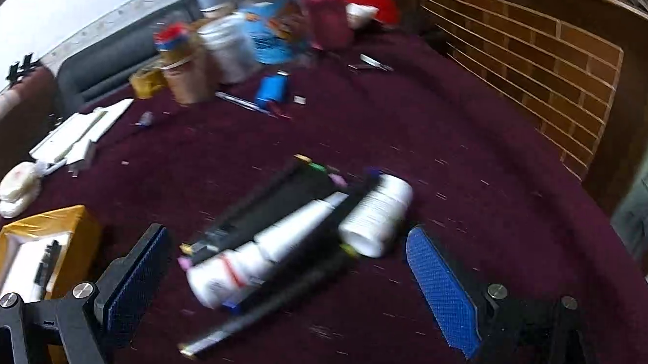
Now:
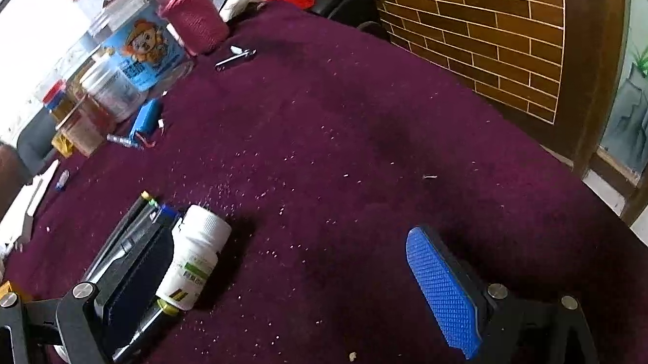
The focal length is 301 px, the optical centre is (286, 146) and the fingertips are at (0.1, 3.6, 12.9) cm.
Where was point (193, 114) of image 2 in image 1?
[334, 102]
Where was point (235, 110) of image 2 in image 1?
[384, 114]
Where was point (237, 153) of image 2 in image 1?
[397, 148]
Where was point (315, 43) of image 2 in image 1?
[450, 81]
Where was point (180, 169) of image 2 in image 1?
[333, 147]
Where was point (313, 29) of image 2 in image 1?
[444, 68]
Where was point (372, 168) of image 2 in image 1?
[506, 184]
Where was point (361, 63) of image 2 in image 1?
[492, 109]
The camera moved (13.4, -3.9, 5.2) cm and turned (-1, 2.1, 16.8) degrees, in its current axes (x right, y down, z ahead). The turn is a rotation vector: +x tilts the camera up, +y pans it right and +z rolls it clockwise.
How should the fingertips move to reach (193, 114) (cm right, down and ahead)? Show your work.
Same point in image 1: (334, 102)
Lens distortion: small
Corrected for the turn = (334, 102) rotated by (1, -2.1, -16.8) degrees = (308, 87)
Shift in x = 308 - 193 = 115 px
Pixels from centre = 308 - 286 = 22 px
Depth = (focal length * move right - pixels from centre * move ahead) / shift = (301 * 13.4 - 22 * 5.2) / 115 = (4033.4 - 114.4) / 115 = 3919 / 115 = 34.1 cm
Right of the camera: about -11.1 cm
Down from the camera: about -3.8 cm
Offset = (right, down, depth) - fingertips = (-11.1, -3.8, 34.1) - (0.1, 3.6, 12.9) = (-11.2, -7.4, 21.2) cm
Would closing now pinch that exact spot? no
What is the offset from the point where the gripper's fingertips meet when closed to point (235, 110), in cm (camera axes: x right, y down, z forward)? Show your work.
Same point in image 1: (384, 114)
Lens distortion: small
Corrected for the turn = (384, 114) rotated by (1, -2.1, -16.8) degrees = (358, 84)
Shift in x = 358 - 235 = 123 px
Pixels from centre = 358 - 286 = 72 px
Depth = (focal length * move right - pixels from centre * move ahead) / shift = (301 * 13.4 - 72 * 5.2) / 123 = (4033.4 - 374.4) / 123 = 3659 / 123 = 29.7 cm
Right of the camera: about -5.2 cm
Down from the camera: about -3.6 cm
Offset = (right, down, depth) - fingertips = (-5.2, -3.6, 29.7) - (0.1, 3.6, 12.9) = (-5.3, -7.2, 16.8) cm
Would closing now pinch that exact spot? no
